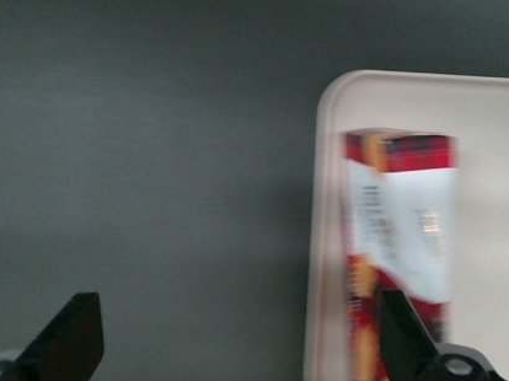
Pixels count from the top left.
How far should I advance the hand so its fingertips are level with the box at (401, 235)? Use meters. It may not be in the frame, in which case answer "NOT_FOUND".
That'd be 0.093 m.
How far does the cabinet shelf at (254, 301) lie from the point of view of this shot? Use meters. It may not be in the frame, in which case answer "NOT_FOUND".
NOT_FOUND
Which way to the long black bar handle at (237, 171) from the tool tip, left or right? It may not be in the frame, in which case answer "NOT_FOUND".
NOT_FOUND
